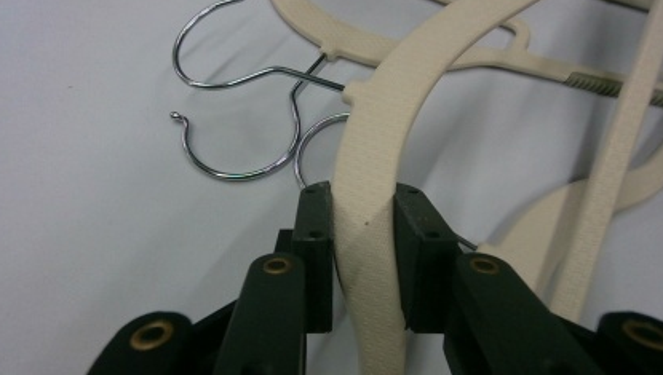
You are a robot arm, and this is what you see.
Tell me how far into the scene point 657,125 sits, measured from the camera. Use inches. About 5.9 inches.
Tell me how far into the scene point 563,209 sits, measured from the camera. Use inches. About 5.0 inches.
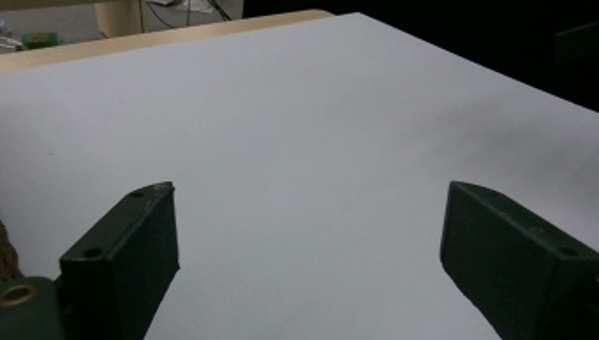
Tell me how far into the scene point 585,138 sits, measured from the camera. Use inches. About 17.6 inches.
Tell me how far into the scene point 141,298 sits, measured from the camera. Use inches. About 3.0 inches.
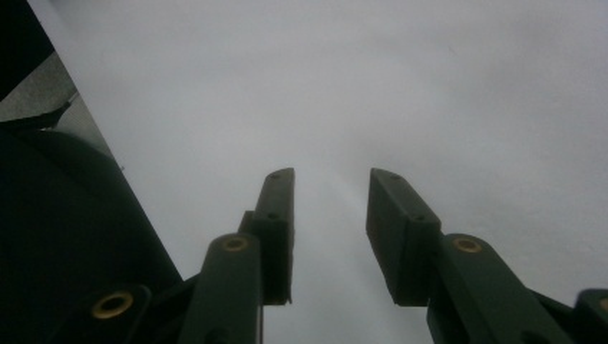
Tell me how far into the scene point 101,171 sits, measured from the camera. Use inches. About 9.6 inches.
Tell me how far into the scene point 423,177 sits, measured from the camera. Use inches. About 5.8 inches.
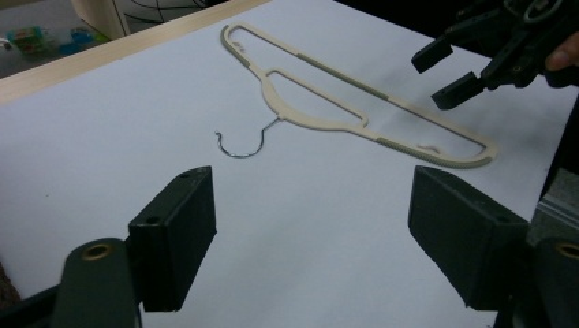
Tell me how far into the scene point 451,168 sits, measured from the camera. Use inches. About 12.2 inches.
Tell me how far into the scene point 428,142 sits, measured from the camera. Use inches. About 13.1 inches.
